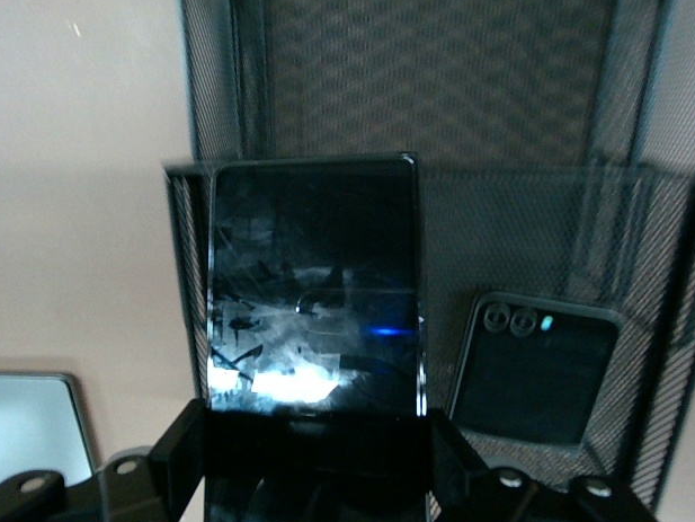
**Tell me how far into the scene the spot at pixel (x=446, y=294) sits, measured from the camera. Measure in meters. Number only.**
0.225

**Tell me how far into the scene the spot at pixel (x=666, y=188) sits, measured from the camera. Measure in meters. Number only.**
0.217

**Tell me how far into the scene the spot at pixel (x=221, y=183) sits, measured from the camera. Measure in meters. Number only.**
0.153

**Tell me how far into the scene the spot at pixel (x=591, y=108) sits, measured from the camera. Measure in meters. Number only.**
0.306

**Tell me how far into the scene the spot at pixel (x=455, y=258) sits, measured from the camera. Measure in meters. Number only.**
0.218

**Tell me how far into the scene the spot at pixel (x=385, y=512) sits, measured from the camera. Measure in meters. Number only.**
0.133

